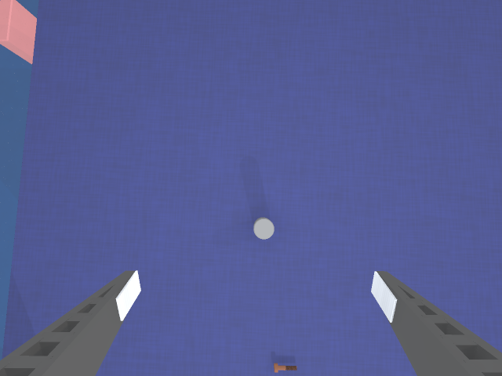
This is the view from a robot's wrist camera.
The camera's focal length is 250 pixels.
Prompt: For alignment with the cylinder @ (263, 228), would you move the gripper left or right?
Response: Right.

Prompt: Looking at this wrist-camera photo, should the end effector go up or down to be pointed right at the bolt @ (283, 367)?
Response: Down.

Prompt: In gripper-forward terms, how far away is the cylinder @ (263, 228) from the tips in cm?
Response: 22.5 centimetres.

